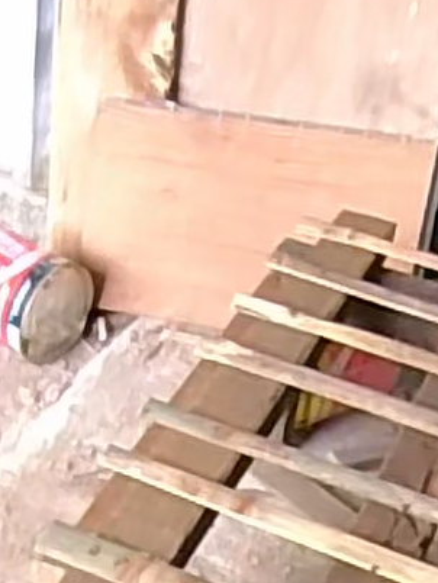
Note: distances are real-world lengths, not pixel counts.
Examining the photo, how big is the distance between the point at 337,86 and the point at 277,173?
13.5 cm

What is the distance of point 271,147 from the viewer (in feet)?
4.893

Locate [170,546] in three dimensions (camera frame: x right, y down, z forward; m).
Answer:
(-0.036, 0.194, 0.798)

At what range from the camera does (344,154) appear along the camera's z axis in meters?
1.475

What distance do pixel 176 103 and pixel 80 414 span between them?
476 mm

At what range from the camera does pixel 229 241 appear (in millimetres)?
1536

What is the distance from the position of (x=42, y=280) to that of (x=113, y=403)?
20.3cm

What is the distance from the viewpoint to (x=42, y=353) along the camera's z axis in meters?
1.521

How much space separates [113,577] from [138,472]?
0.377ft

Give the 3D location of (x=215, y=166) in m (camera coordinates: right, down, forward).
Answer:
(-0.007, -0.169, 1.516)

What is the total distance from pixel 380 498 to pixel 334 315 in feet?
0.937

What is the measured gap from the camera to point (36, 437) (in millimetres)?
1352

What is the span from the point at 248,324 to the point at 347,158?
0.465 m

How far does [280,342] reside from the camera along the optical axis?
103.5 centimetres

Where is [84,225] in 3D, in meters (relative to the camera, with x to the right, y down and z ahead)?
(-0.199, -0.096, 1.598)

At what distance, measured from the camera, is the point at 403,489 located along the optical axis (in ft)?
2.791

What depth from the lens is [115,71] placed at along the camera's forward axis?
1.576 m

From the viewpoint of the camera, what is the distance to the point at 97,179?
158.8 cm
